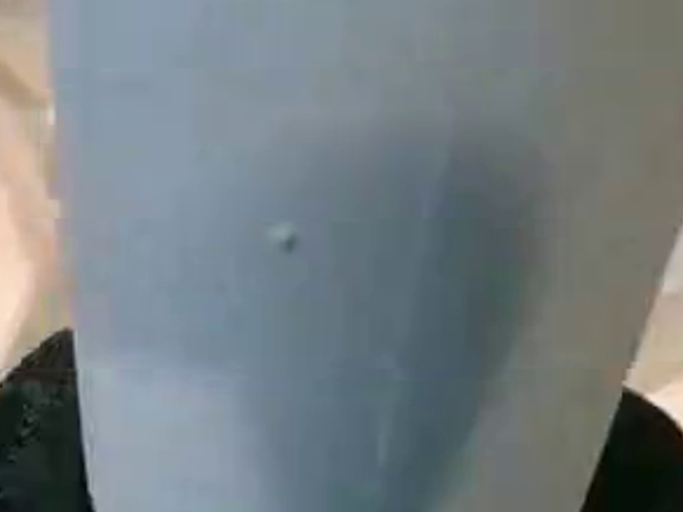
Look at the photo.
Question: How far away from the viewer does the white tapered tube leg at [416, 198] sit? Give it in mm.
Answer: 49 mm.

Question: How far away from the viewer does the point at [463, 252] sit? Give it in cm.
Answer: 5.0 cm.

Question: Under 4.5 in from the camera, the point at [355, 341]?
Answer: Yes.

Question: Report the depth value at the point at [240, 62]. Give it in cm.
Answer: 4.6 cm.

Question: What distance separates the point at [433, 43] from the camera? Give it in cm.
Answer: 4.5 cm.

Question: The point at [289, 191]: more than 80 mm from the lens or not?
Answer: No.

